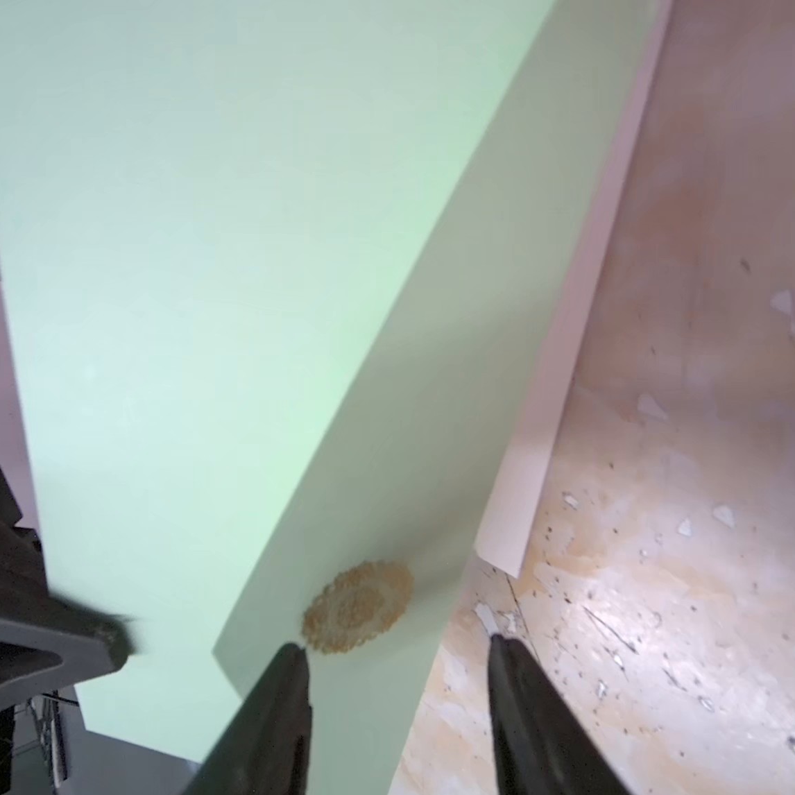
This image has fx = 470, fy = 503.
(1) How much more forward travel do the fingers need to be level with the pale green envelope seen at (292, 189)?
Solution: approx. 1.4 centimeters
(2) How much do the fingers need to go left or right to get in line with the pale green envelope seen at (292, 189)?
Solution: left by 1.7 centimeters
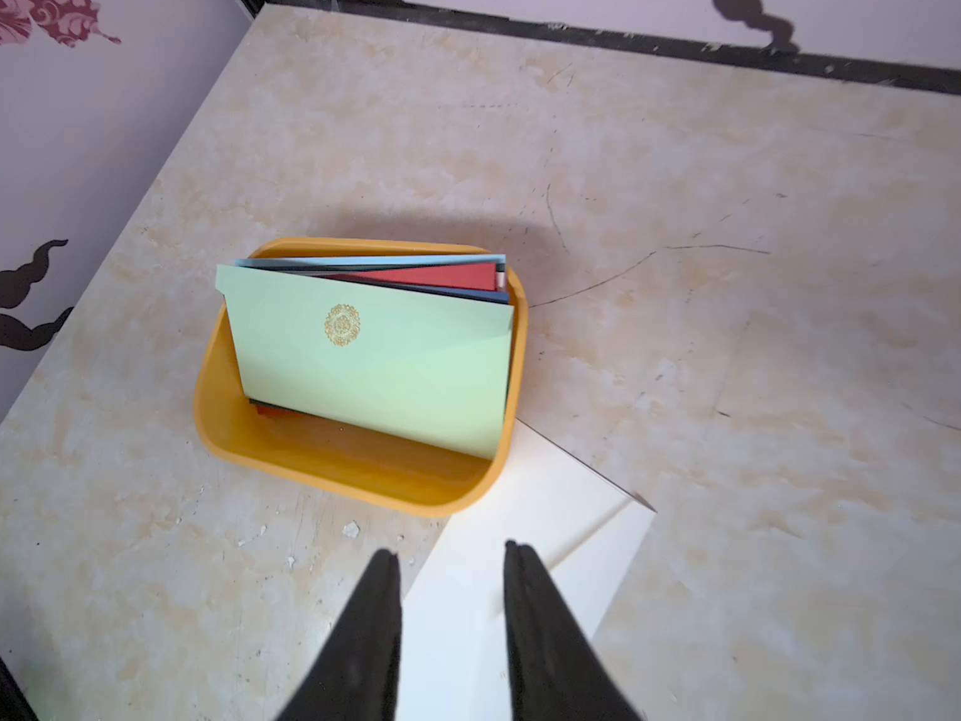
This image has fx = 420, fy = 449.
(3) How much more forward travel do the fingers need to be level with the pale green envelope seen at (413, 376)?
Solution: approx. 17.6 centimeters
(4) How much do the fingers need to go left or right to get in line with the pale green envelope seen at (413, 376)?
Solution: left by 2.7 centimeters
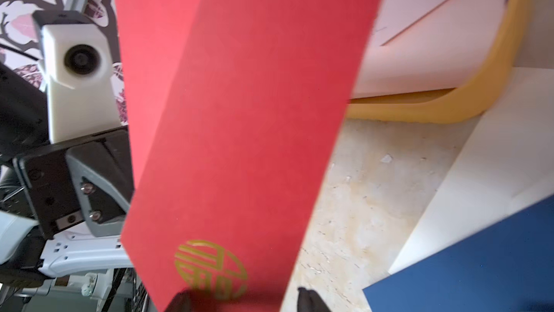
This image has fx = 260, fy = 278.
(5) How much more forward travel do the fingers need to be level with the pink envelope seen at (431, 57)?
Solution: approx. 22.1 centimeters
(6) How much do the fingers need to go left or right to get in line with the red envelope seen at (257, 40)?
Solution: right by 0.2 centimeters
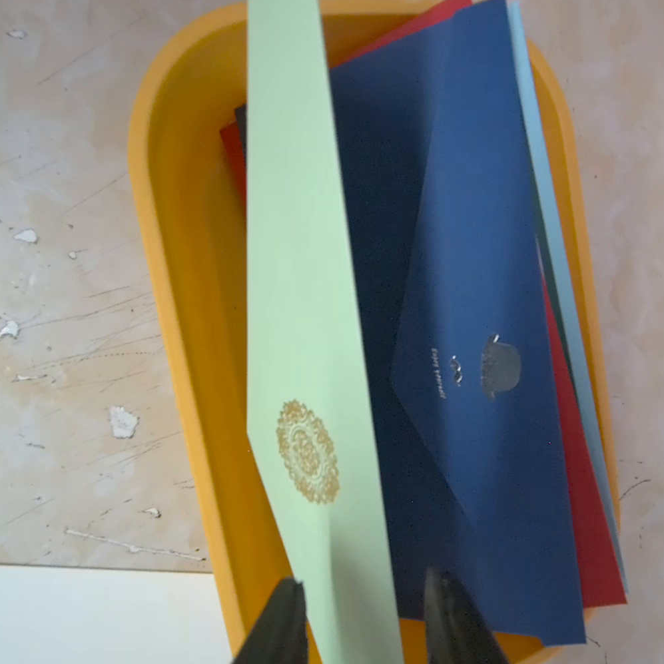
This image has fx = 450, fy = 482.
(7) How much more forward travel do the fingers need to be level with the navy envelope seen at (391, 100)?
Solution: approx. 11.2 centimeters
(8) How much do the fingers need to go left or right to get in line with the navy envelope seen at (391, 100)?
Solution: right by 0.8 centimeters
